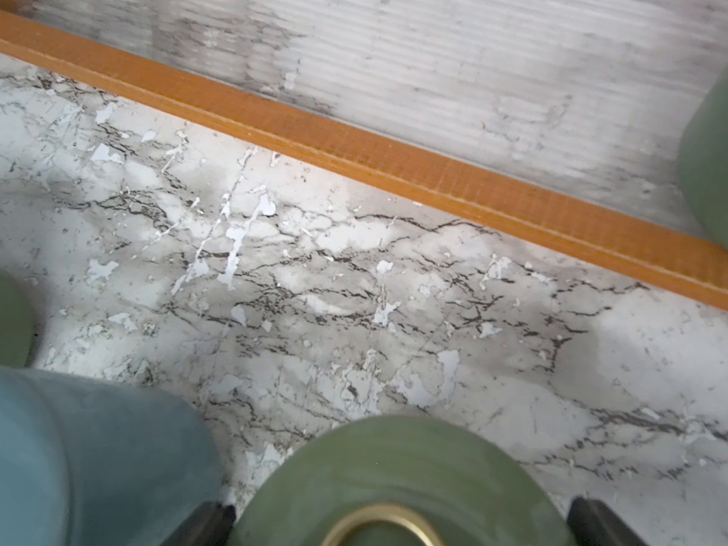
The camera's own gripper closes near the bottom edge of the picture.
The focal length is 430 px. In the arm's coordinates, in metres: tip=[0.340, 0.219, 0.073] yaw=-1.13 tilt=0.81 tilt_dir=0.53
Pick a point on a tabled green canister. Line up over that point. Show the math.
Tabled green canister: pixel (397, 469)
Spot straight below the gripper: (412, 533)
Error right in the picture ≈ -0.002 m
Error up in the picture ≈ 0.013 m
Picture right, in the arm's axes = (cos(yaw), sin(yaw)) = (cos(-1.13), sin(-1.13)) = (0.427, -0.904)
Picture up, in the arm's axes = (-sin(yaw), cos(yaw)) = (0.904, 0.427)
Move = error right · picture right + error up · picture up = -0.002 · (0.427, -0.904) + 0.013 · (0.904, 0.427) = (0.011, 0.007) m
Target = tip + move = (0.340, 0.219) + (0.011, 0.007) = (0.351, 0.226) m
Distance to move = √(0.011² + 0.007²) = 0.013 m
Lined up to begin with (within 0.02 m)? 0.013 < 0.02, so yes
